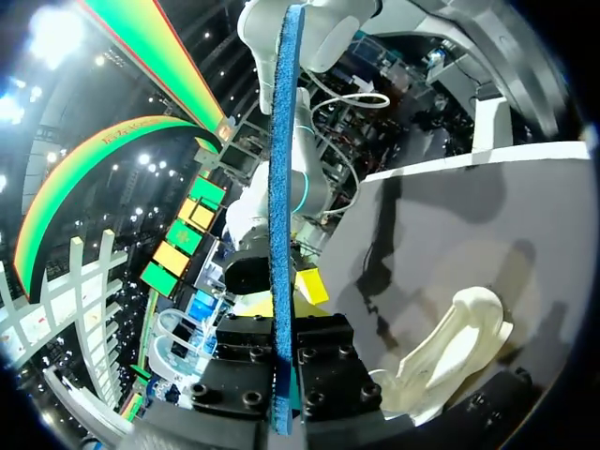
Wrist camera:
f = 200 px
Question: Which lies at the greater depth: point x=346, y=140 or point x=224, y=193?
(A) point x=224, y=193
(B) point x=346, y=140
Answer: A

Question: Work out how far point x=372, y=171 is from the camera's viewpoint.
(A) 0.31 m
(B) 0.63 m
(C) 2.51 m
(D) 1.25 m
Answer: C

Question: In this picture, how far from the camera is point x=276, y=345?
(A) 0.20 m
(B) 0.08 m
(C) 0.31 m
(D) 0.12 m
Answer: B

Question: Distance of point x=224, y=193 relative to point x=346, y=140?
(A) 5.25 m
(B) 8.14 m
Answer: A

Question: what is distance of point x=280, y=323 to the camera
(A) 0.08 m
(B) 0.04 m
Answer: A

Question: the camera and point x=121, y=226 less than 7 m apart?
(A) No
(B) Yes
Answer: B

Question: Q: distance between point x=406, y=147 and point x=276, y=345?
(A) 2.57 m
(B) 1.66 m
Answer: A

Question: What is the distance between point x=121, y=226 and point x=280, y=323, measured point to point?
(A) 13.76 m
(B) 6.82 m
(C) 3.38 m
Answer: B

